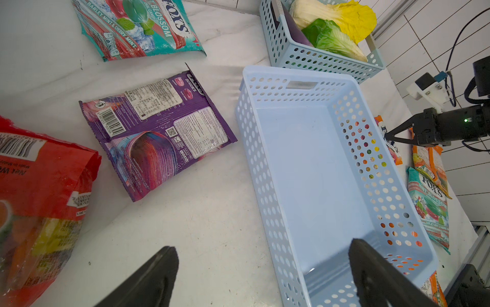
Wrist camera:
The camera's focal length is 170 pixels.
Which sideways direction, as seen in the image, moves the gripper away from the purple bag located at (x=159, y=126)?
right
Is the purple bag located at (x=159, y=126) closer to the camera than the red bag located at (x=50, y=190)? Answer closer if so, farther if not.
farther
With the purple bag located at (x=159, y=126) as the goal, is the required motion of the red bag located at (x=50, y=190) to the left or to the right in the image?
right
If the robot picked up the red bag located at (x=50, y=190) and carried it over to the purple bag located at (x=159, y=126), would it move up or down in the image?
up
